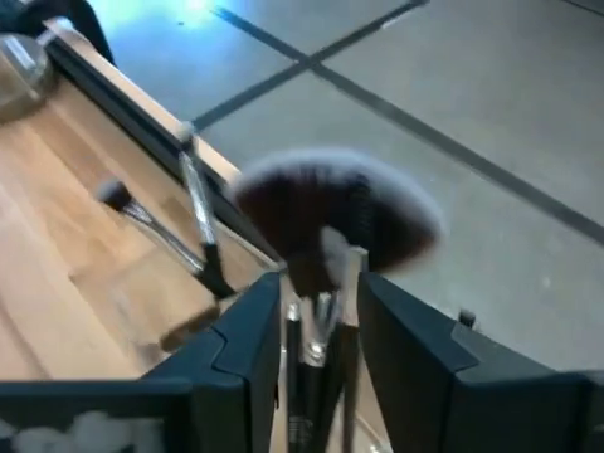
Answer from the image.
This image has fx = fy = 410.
(1) the spot at column 423, row 164 further than 70 centimetres from cam
Solution: yes
(2) How far off is the spot at column 340, row 389 from whoever took this picture (centimetres)?
Solution: 16.1
(3) Which is nearer in depth, the spot at column 329, row 54 or the spot at column 257, row 261?
Solution: spot at column 257, row 261
(4) I want the depth gap: how far behind the spot at column 91, row 238 is the spot at column 22, row 89 (centimetres)?
Solution: 5.9
(5) What's the camera depth reading for the spot at column 154, row 296 (centimetres)?
Solution: 25.0
(6) Work out how far the spot at column 340, row 389 is from the spot at column 423, row 164. Answer in centimetres.
Solution: 142.6
(7) Between the spot at column 91, row 238 and the spot at column 154, row 296, what's the distance (centimetres)?
Solution: 6.6
